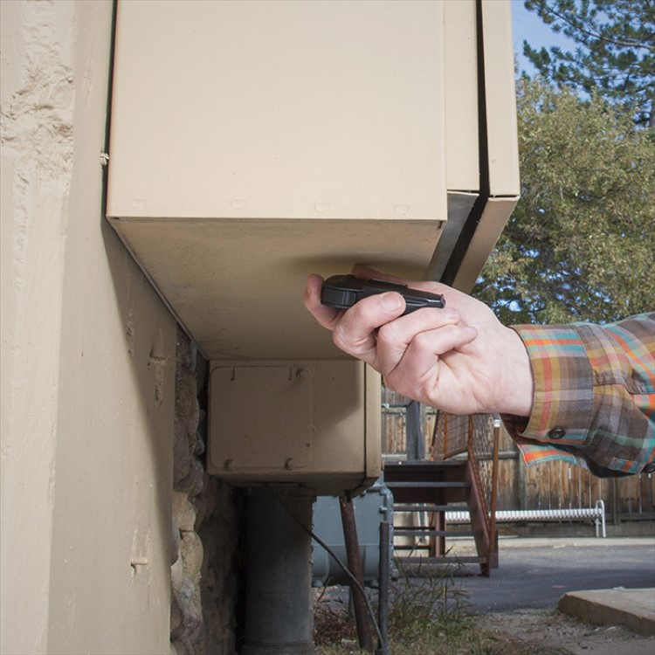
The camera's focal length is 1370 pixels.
The maximum extent of the utility box @ (x=294, y=423) is roughly 0.23 meters.
The utility box @ (x=294, y=423) sits 1.86 meters from the camera.
